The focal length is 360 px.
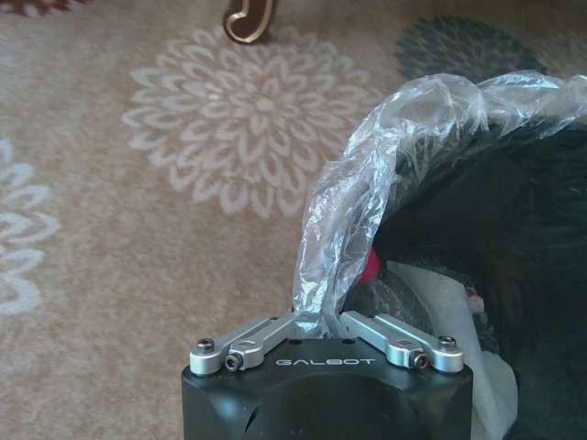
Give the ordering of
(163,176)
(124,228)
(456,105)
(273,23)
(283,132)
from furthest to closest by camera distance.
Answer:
(273,23)
(283,132)
(163,176)
(124,228)
(456,105)

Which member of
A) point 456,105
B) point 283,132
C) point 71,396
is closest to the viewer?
point 456,105

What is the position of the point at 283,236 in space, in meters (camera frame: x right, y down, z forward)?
(-0.017, 0.016, 0.523)

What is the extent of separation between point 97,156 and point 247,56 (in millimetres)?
329

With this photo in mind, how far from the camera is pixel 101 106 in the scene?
1.881 ft

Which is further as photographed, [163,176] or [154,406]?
[163,176]

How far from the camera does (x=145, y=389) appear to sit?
408 millimetres

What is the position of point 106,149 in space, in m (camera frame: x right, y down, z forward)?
(-0.283, -0.113, 0.540)

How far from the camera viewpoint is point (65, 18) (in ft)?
2.12

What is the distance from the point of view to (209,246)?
0.50 meters

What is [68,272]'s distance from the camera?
452 mm

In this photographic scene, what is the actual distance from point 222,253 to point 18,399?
10.65 inches

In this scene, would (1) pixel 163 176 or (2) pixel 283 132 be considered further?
(2) pixel 283 132

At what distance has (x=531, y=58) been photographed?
2.688 feet

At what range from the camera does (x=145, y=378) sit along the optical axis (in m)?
0.41

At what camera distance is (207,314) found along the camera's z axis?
0.46 metres

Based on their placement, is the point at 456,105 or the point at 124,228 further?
the point at 124,228

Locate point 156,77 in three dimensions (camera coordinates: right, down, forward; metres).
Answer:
(-0.239, -0.254, 0.619)

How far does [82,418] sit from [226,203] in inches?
12.19

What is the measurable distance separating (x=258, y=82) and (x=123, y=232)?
1.163ft

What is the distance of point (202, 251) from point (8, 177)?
289 mm

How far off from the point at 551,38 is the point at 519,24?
8.3cm

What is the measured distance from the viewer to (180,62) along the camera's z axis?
64.3cm
